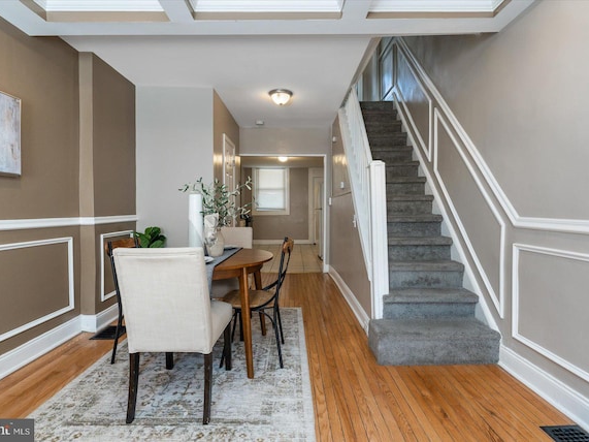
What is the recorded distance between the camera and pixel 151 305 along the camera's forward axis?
1.60m

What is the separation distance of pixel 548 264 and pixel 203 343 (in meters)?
1.96

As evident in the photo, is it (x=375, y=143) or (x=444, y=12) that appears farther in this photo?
(x=375, y=143)

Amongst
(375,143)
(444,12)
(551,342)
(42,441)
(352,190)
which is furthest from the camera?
(375,143)

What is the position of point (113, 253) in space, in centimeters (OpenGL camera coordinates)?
(-84, -15, -153)

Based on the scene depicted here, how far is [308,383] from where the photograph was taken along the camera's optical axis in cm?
203

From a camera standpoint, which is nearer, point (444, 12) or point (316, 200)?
point (444, 12)

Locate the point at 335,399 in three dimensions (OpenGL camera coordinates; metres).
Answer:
(0.23, -1.01, -1.87)

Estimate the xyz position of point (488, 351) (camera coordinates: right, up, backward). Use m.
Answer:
(1.35, -0.91, -2.30)

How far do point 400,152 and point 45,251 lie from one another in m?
3.68

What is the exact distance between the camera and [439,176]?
10.7 feet

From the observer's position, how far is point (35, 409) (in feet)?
5.73

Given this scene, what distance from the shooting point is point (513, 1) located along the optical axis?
2.01 metres

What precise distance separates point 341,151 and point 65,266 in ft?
10.6

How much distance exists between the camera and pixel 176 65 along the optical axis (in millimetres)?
3059

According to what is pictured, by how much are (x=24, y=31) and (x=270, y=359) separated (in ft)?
9.31

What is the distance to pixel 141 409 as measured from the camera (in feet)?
5.78

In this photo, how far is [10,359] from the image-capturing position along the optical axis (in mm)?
2146

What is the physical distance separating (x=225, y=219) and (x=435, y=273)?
1820mm

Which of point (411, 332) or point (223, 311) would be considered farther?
point (411, 332)

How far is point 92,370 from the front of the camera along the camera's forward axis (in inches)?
85.8

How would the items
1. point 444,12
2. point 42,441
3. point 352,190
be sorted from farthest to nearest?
point 352,190, point 444,12, point 42,441

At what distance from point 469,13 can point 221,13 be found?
1.66 meters
